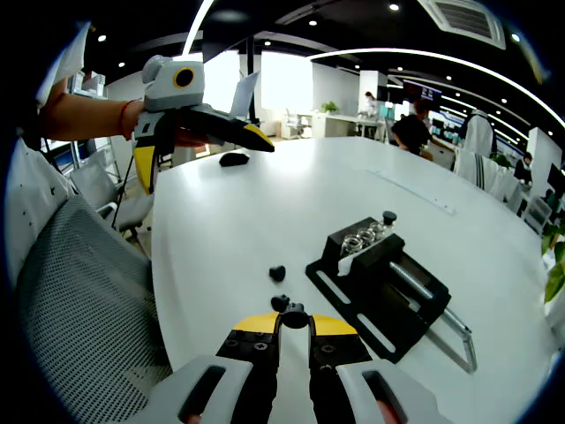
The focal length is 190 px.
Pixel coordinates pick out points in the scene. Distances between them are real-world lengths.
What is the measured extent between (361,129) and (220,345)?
4.643 meters

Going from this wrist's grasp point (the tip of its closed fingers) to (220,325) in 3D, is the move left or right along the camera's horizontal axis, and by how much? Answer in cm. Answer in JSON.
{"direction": "left", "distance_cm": 7.6}

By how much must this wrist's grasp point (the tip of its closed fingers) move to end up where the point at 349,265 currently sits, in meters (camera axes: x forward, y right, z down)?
(0.053, 0.053, -0.023)

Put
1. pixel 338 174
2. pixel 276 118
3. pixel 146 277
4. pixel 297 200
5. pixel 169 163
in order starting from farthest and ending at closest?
pixel 276 118 → pixel 169 163 → pixel 338 174 → pixel 297 200 → pixel 146 277

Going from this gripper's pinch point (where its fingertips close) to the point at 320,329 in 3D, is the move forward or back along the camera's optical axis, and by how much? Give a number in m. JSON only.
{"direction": "back", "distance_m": 0.038}

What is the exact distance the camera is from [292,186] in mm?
409

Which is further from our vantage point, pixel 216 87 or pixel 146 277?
pixel 216 87

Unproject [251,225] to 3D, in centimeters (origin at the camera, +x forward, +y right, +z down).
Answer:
(29.3, -6.5, -0.2)

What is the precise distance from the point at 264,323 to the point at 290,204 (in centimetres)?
27.1

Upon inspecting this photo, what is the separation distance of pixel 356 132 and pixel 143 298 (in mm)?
4879

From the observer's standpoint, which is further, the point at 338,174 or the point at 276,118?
the point at 276,118

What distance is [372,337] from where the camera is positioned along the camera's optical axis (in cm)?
14.5

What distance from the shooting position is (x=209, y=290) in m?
0.194

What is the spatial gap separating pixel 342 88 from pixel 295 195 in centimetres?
636.1

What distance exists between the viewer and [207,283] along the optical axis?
0.201 metres

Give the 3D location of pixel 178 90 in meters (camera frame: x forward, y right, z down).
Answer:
(0.143, -0.130, -0.156)

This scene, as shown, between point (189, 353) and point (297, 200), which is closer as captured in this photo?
point (189, 353)

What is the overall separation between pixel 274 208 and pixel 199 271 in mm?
176

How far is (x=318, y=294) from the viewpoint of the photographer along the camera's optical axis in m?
0.195

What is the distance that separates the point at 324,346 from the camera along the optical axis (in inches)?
2.72

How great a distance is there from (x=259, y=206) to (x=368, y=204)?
21.5 centimetres

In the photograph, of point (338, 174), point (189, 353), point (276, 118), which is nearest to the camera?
point (189, 353)

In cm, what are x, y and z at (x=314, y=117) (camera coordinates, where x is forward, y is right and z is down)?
(371.4, 51.6, -248.3)

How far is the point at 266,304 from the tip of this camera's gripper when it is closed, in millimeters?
70

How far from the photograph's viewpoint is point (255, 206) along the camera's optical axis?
0.342 meters

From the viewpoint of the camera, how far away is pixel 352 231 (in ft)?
0.698

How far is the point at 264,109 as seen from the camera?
4.075m
